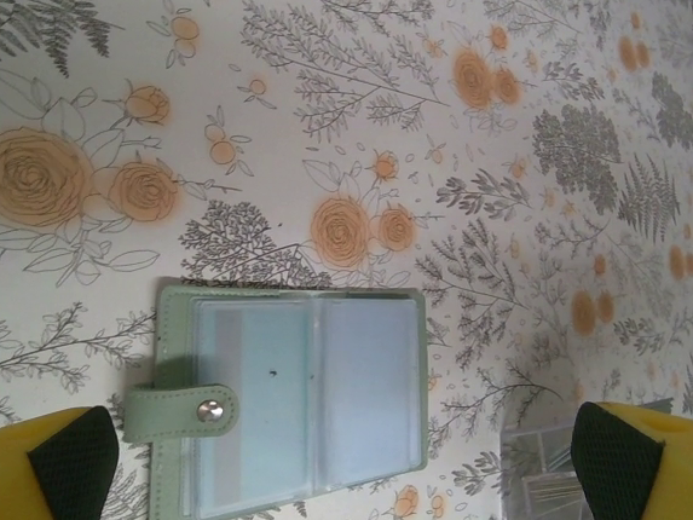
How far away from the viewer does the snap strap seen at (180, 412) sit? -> 0.188 m
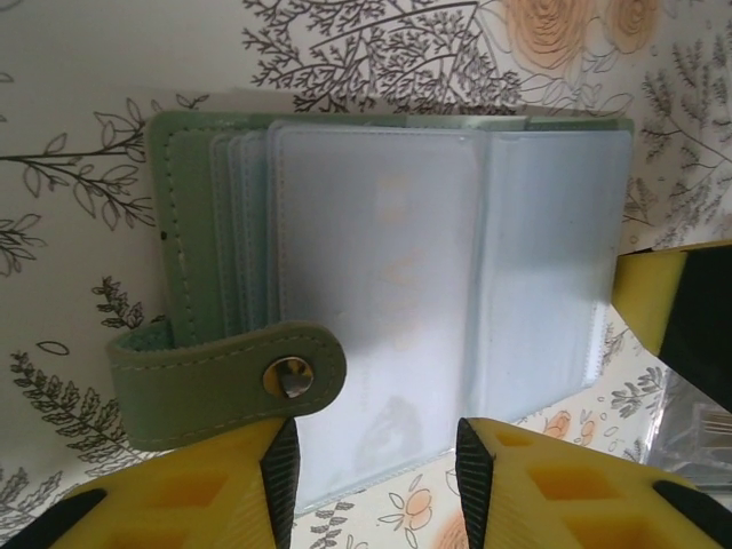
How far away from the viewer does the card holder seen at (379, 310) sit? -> 0.111 m
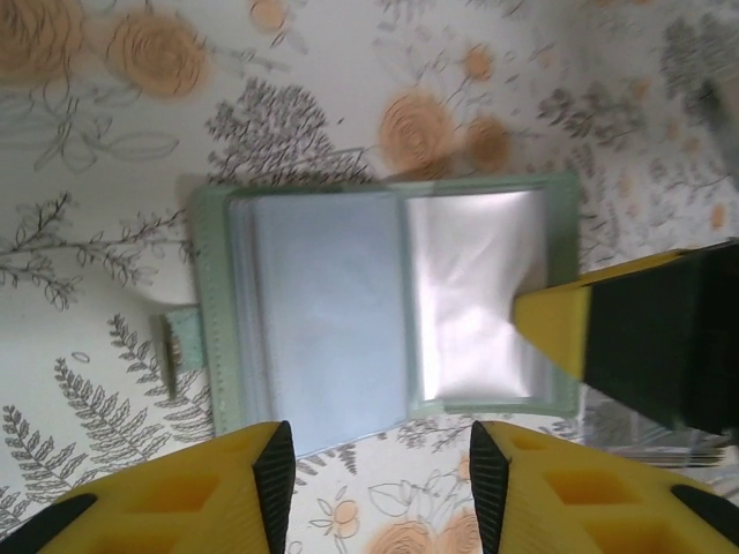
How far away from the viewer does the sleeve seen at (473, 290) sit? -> 0.190 m
